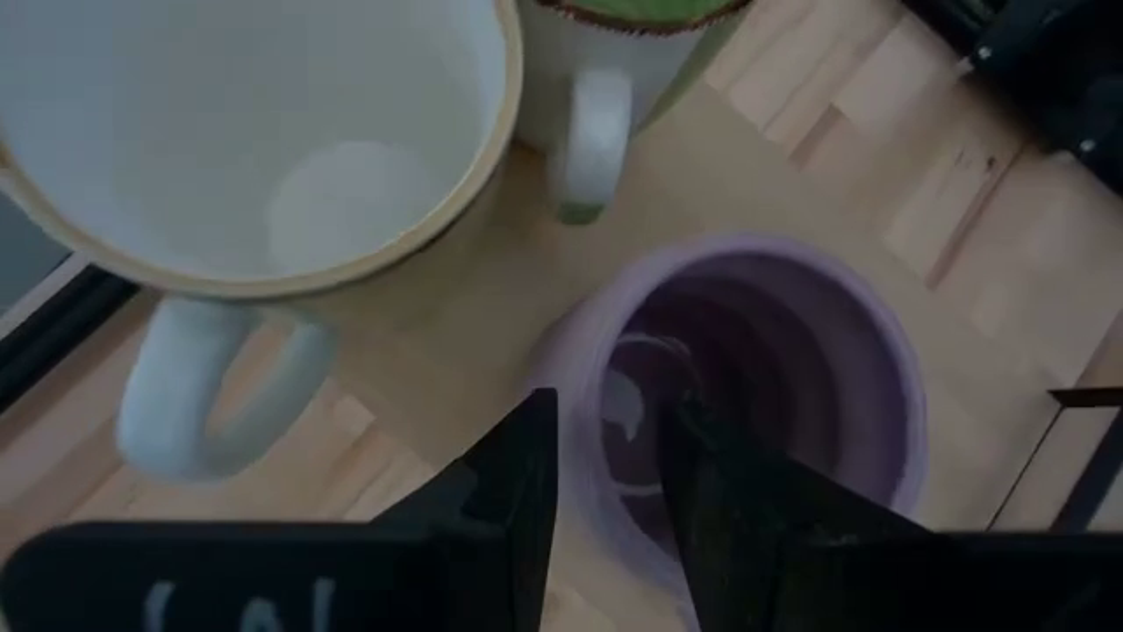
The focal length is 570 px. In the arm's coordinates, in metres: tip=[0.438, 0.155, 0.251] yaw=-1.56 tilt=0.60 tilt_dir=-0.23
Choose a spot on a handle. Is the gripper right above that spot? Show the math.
Handle: at (586, 157)
Where the gripper would land: (518, 445)
Offset right in the image ≈ -0.001 m
Offset up in the image ≈ 0.067 m
Image right, in the arm's axes = (cos(yaw), sin(yaw)) = (cos(-1.56), sin(-1.56)) = (0.011, -1.000)
Image up, in the arm's axes = (-sin(yaw), cos(yaw)) = (1.000, 0.011)
Move = offset right × image right + offset up × image up = -0.001 × (0.011, -1.000) + 0.067 × (1.000, 0.011) = (0.067, 0.002) m
New position = tip + move = (0.438, 0.155) + (0.067, 0.002) = (0.505, 0.157) m
Length of the move = √(0.067² + 0.002²) = 0.067 m
Lined up (within 0.02 m)? 0.067 ≥ 0.02, so no
